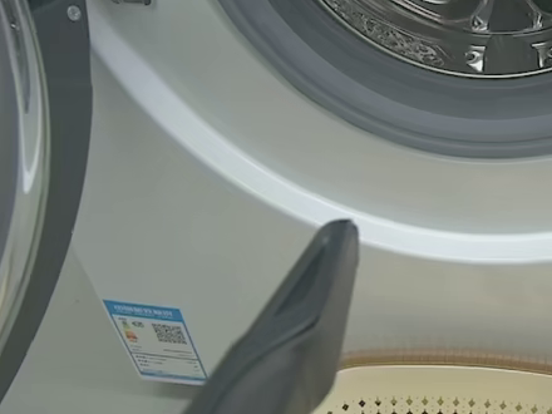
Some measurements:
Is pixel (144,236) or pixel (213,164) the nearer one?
Pixel (213,164)
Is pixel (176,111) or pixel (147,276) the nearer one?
Pixel (176,111)
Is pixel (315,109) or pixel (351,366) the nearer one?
Pixel (315,109)
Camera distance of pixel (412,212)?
16.7 in
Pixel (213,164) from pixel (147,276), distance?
5.5 in
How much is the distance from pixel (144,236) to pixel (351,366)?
7.0 in
